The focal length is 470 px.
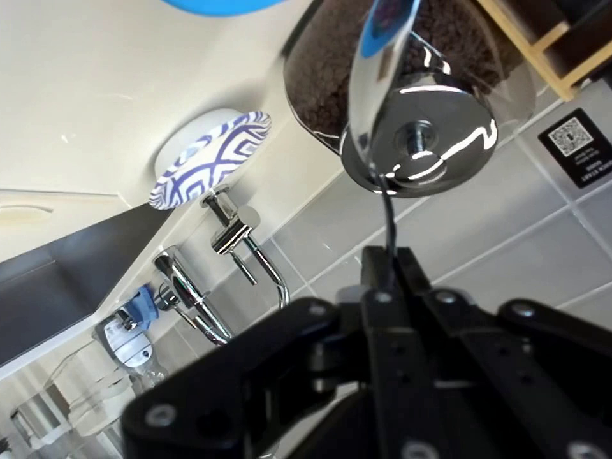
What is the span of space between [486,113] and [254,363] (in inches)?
12.75

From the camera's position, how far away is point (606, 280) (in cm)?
55.2

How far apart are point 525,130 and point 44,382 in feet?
4.423

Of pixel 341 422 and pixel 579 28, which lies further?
pixel 579 28

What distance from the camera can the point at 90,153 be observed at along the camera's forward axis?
0.371m

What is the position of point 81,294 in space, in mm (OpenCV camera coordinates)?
(-493, 143, 1023)

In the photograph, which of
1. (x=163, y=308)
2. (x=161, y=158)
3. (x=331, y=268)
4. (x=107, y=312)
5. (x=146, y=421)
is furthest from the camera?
(x=107, y=312)

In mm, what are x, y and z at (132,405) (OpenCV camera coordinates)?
(-32, 33, 86)

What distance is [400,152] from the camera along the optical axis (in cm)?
39.3

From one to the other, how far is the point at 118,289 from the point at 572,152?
32.24 inches

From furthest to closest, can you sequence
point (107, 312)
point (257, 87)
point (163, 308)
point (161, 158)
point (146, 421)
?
point (107, 312) > point (163, 308) > point (257, 87) > point (161, 158) > point (146, 421)

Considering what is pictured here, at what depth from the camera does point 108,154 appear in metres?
0.391

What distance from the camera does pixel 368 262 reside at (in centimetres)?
15.5

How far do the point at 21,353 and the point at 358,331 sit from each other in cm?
98.3

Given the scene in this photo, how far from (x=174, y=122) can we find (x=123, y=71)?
0.117 metres

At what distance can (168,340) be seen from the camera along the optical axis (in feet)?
3.493

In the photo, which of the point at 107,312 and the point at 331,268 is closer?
the point at 331,268

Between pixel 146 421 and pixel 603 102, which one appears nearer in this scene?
pixel 146 421

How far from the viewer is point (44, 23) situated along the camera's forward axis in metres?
0.228

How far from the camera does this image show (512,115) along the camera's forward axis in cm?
40.2

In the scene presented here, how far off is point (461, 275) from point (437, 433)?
0.604 metres

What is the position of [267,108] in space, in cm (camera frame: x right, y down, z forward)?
(-4.6, -14.5, 55.9)

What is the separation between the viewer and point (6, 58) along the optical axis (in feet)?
0.754
